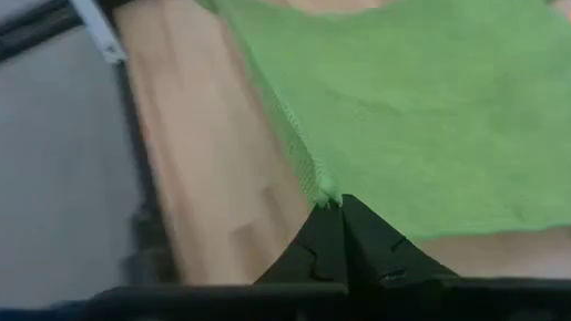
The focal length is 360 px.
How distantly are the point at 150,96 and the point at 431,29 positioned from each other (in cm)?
34.4

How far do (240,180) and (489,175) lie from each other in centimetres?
23.4

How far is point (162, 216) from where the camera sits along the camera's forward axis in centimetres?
37.5

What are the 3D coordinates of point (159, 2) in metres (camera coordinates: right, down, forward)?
(-0.188, -0.236, 0.532)

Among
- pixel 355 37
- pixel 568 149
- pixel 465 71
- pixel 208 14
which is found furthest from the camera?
pixel 208 14

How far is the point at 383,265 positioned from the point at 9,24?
2.261 feet

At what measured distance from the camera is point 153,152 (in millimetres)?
413

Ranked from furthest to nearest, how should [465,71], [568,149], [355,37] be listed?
[355,37] > [465,71] > [568,149]

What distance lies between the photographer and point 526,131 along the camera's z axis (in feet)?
1.03

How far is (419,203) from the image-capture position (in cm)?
31.2

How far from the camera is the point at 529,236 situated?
28.8 cm

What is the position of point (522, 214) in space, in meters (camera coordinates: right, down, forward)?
(0.197, 0.045, 0.290)

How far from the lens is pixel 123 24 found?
1.734 feet

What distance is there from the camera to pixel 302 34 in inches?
16.60

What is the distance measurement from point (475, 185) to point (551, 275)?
0.284 feet

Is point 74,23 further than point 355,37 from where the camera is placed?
Yes

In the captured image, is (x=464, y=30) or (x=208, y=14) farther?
(x=208, y=14)

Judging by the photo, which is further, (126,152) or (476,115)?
(126,152)

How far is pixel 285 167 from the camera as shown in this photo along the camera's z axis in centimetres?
36.5

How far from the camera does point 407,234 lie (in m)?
0.30

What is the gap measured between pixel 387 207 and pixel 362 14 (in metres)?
0.24

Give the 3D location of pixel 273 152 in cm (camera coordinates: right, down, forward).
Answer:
(-1.2, -0.9, 37.6)

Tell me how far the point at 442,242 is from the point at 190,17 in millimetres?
430
